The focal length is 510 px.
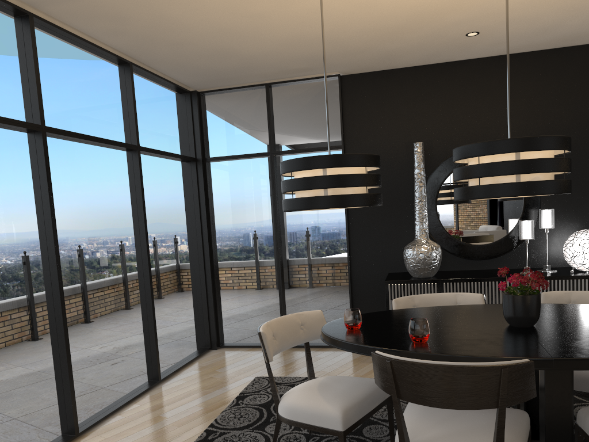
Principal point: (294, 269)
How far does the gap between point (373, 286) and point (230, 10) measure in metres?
2.90

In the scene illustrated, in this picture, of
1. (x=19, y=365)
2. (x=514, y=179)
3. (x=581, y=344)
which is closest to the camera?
(x=581, y=344)

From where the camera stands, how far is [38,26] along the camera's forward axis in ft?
10.7

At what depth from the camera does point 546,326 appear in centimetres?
252

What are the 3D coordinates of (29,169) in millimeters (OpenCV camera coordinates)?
(-1639, -618, 3136)

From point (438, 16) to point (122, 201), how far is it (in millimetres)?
2757

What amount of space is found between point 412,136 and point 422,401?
3.46 metres

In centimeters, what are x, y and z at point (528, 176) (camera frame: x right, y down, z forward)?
(107, -43, 233)

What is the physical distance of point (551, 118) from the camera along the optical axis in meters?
4.60

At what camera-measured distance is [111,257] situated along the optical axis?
3929 mm

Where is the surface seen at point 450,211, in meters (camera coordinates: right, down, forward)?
(1.50, -0.56, 4.89)

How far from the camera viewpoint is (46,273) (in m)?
3.25

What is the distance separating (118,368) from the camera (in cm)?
397

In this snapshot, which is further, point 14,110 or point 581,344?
point 14,110

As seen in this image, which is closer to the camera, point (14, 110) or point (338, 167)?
point (338, 167)

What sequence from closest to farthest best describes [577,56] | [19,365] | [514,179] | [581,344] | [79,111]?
[581,344] → [514,179] → [19,365] → [79,111] → [577,56]

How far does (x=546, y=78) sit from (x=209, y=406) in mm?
4077

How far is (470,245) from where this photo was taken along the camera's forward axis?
16.0ft

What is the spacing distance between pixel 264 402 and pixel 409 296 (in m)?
1.35

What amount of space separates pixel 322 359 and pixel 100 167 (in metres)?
2.61

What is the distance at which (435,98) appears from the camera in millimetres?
4811

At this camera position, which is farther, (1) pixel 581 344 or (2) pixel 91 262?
(2) pixel 91 262

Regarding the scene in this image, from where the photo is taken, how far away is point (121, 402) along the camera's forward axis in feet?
13.0
